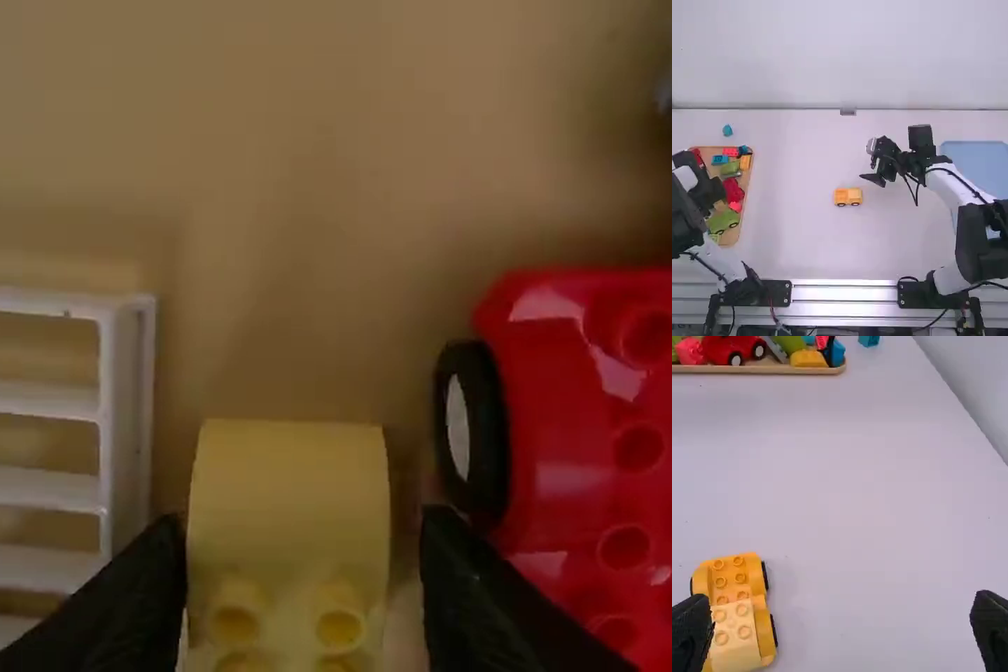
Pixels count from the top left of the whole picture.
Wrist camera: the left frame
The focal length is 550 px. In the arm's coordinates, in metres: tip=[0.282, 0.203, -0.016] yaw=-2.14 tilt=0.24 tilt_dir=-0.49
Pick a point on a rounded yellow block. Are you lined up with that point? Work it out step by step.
Rounded yellow block: pixel (287, 483)
Spot straight below the gripper: (305, 539)
Gap right in the image ≈ -0.002 m
Gap up in the image ≈ 0.015 m
Image right, in the arm's axes = (cos(yaw), sin(yaw)) = (cos(-2.14), sin(-2.14)) = (-0.539, -0.842)
Image up, in the arm's axes = (-sin(yaw), cos(yaw)) = (0.842, -0.539)
Move = gap right × image right + gap up × image up = -0.002 × (-0.539, -0.842) + 0.015 × (0.842, -0.539) = (0.014, -0.006) m
Target = tip + move = (0.282, 0.203) + (0.014, -0.006) = (0.296, 0.197) m
Distance to move = √(0.014² + (-0.006)²) = 0.015 m
Lined up (within 0.02 m)? 0.015 < 0.02, so yes
